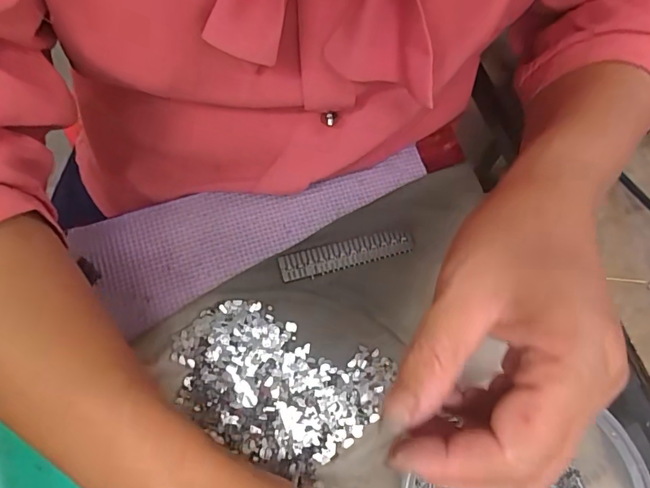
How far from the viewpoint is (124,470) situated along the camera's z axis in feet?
0.603

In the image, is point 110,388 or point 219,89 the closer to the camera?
point 110,388

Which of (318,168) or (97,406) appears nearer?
(97,406)

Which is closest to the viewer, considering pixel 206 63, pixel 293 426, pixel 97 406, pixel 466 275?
pixel 466 275

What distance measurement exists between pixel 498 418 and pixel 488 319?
0.031m

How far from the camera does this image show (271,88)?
0.260m

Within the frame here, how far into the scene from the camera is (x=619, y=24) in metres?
0.225

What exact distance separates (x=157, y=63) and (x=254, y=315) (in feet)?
0.546

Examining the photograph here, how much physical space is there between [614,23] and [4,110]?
29.3 cm

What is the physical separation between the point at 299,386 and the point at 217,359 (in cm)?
5.8

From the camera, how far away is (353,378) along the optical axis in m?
0.312

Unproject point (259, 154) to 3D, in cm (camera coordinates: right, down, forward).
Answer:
(-4.4, -6.1, 31.7)

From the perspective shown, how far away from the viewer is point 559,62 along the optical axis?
239 mm

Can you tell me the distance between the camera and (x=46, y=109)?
8.93 inches

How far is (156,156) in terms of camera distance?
14.31 inches

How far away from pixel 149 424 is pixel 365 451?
0.160m

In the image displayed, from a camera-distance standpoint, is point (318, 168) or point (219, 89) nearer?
point (219, 89)

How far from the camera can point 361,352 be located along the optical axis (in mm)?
319

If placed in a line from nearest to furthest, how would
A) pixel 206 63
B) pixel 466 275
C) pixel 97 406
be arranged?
pixel 466 275 < pixel 97 406 < pixel 206 63

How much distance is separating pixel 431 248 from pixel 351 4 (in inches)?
7.40

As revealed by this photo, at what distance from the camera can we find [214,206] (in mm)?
344

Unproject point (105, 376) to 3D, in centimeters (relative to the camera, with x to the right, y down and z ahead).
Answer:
(-9.1, 5.5, 19.3)

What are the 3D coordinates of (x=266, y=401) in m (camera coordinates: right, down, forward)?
(-0.038, 0.104, 0.300)
